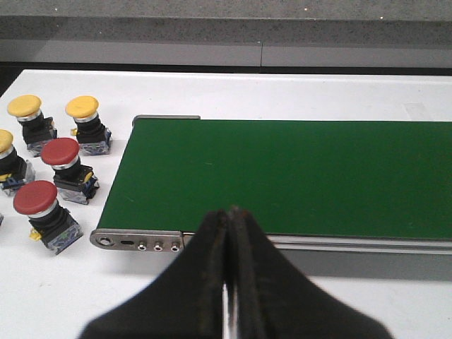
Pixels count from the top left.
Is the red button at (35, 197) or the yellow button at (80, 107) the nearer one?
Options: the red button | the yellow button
the red button
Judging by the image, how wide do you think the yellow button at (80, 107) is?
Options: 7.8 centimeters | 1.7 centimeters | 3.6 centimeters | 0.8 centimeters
3.6 centimeters
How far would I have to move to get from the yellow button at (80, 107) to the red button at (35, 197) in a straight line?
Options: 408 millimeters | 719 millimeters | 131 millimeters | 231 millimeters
131 millimeters
